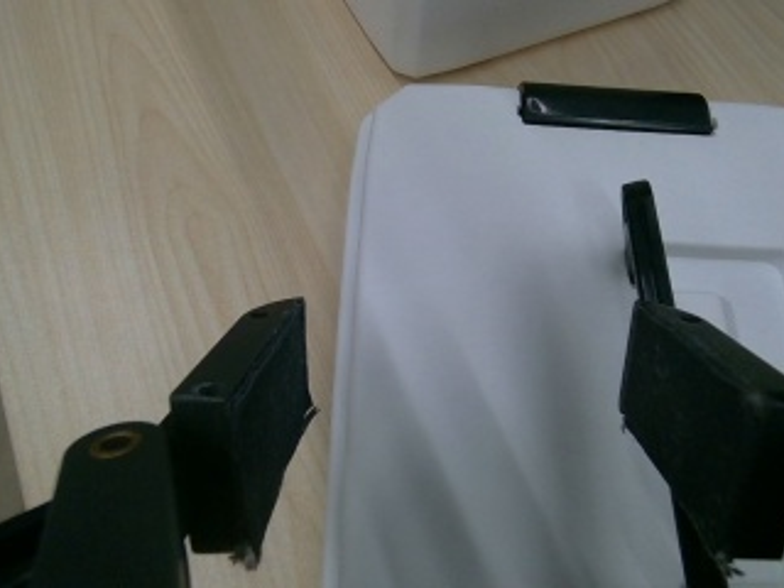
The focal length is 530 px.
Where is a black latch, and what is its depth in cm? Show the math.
Pixel: (613, 109)
Opposite edges: (519, 102), (712, 115)
Size in pixels = sqrt((712 - 519)**2 + (115 - 102)**2) = 193 px
True size ~ 6.9 cm
Depth = focal length * true size / size in pixels = 530 * 6.9 / 193 = 18.9 cm
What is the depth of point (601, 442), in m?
0.145
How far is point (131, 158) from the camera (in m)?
0.200
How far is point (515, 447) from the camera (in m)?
0.142
